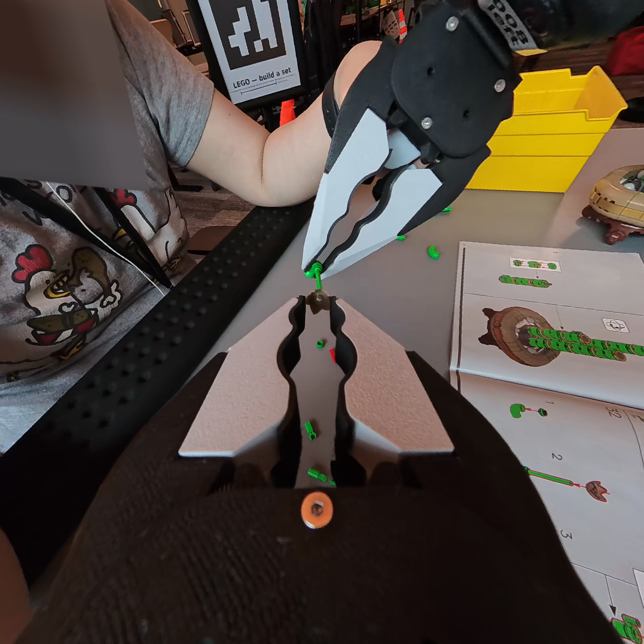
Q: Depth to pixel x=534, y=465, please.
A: The depth of pixel x=534, y=465 is 7.2 in.
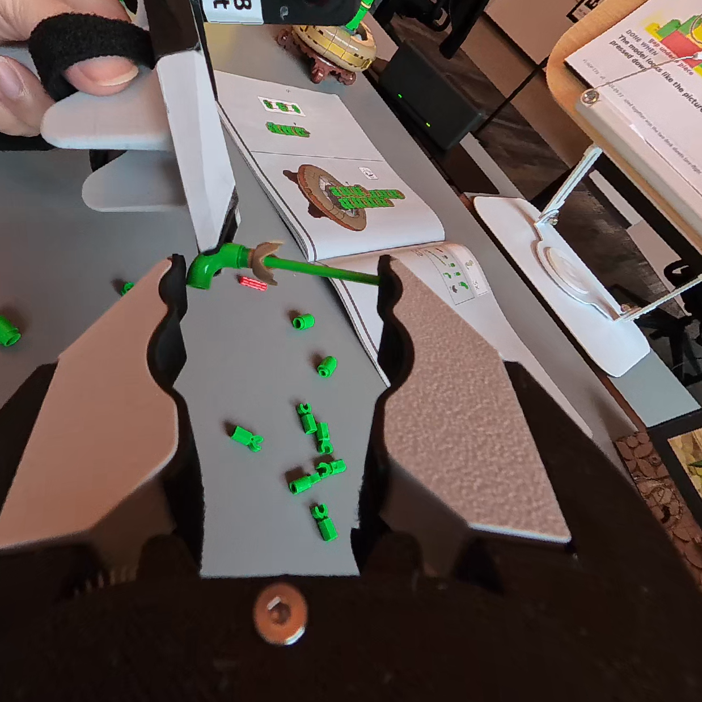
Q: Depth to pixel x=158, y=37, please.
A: The depth of pixel x=158, y=37 is 5.0 in.
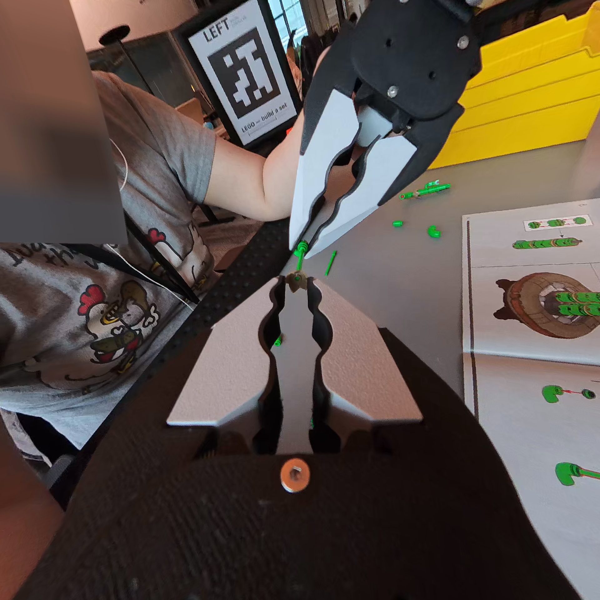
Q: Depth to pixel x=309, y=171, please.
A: The depth of pixel x=309, y=171 is 6.6 in.
